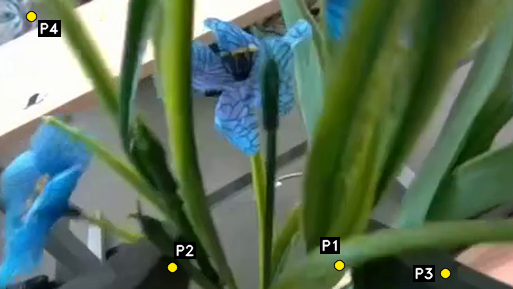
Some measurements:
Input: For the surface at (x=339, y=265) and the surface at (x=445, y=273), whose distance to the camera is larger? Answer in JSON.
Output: {"value": "surface at (x=339, y=265)"}
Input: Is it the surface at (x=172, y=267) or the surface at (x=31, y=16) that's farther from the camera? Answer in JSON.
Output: {"value": "surface at (x=31, y=16)"}
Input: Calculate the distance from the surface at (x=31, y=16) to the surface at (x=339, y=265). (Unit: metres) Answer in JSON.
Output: {"value_m": 4.906}
